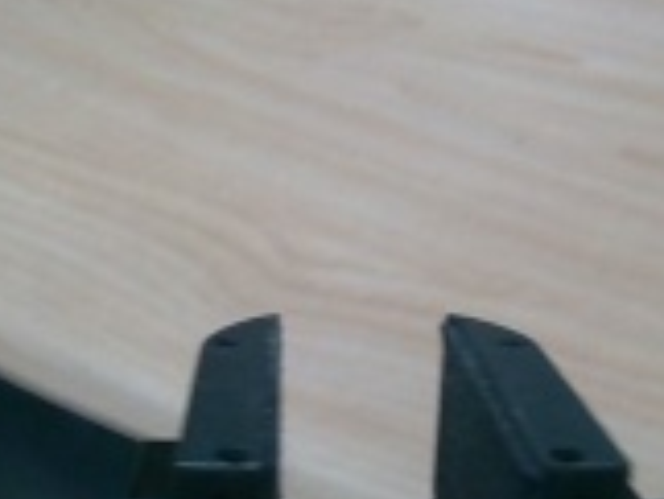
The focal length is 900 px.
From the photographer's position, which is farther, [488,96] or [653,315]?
[488,96]

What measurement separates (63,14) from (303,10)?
11.3 centimetres

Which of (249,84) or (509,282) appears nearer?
(509,282)

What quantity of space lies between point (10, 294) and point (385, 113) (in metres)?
0.156

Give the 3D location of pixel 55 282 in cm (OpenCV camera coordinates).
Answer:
(-8.9, 1.1, 28.6)

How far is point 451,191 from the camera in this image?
1.027 feet

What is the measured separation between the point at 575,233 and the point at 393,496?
11.8 centimetres

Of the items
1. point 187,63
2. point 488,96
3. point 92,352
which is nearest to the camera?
point 92,352

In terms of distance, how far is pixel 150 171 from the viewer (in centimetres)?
33.0

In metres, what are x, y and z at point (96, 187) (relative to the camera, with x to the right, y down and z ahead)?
(-0.085, -0.022, 0.324)

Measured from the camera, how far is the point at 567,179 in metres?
0.317

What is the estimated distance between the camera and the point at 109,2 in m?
0.436

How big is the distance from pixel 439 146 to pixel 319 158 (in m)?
0.044

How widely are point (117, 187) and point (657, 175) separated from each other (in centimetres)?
18.9

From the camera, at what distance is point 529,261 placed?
11.22 inches

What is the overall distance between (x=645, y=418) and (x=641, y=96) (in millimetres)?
160

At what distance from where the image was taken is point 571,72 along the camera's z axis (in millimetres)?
370

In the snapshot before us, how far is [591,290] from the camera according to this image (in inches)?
10.80

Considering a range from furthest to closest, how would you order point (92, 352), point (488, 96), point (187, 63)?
point (187, 63) → point (488, 96) → point (92, 352)

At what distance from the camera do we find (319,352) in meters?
0.258

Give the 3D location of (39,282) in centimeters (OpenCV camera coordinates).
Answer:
(-9.5, 1.1, 28.6)

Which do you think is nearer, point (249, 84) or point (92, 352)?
point (92, 352)

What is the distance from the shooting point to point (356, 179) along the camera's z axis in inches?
12.62
